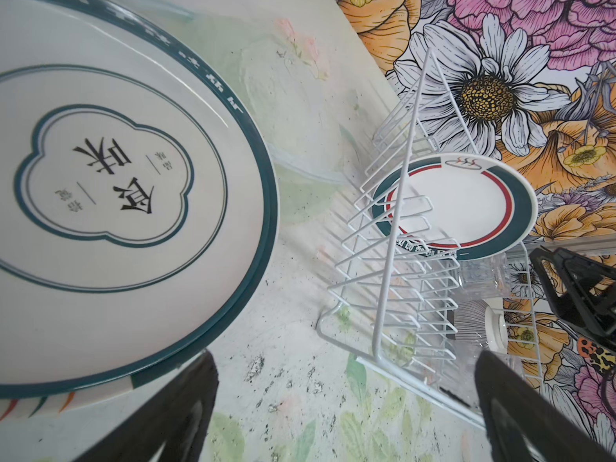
Camera distance of the plate seen at column 128, row 213? Answer in mm.
148 mm.
The plate seen at column 128, row 213: lateral and vertical shift needed to align the TCP? Answer in mm.
Left by 121 mm, up by 24 mm.
